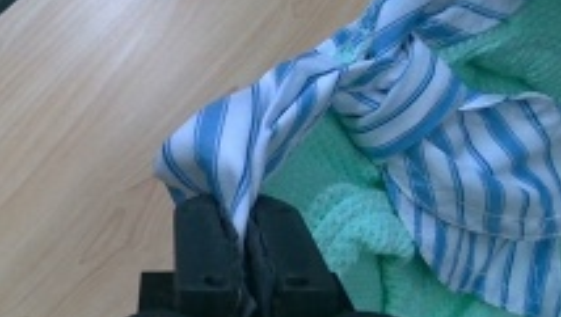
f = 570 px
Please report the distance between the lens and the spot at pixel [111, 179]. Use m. 0.296 m
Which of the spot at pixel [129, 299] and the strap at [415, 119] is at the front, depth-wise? the strap at [415, 119]
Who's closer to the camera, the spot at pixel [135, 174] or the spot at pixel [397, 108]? the spot at pixel [397, 108]
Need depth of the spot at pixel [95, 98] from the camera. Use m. 0.329 m
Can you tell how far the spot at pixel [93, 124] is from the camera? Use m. 0.317 m
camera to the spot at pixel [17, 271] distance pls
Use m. 0.267 m
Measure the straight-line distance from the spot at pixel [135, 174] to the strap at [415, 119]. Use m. 0.216 m
